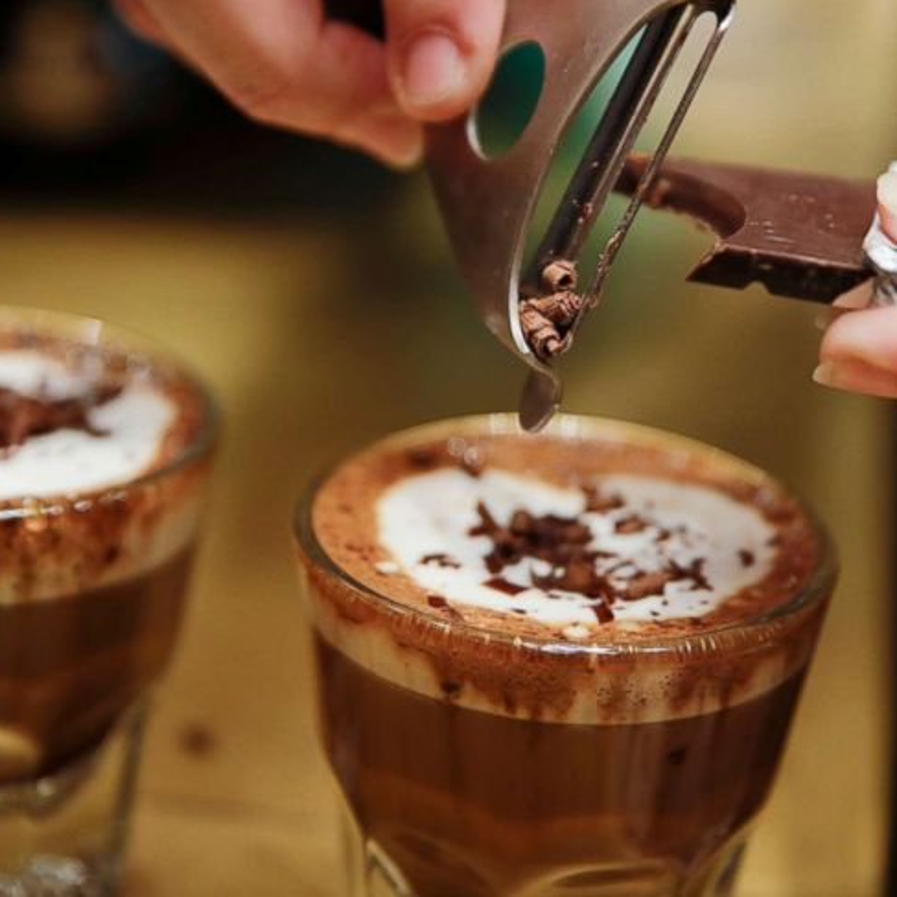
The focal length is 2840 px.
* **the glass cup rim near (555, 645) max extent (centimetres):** 8.2
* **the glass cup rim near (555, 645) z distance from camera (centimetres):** 40.3
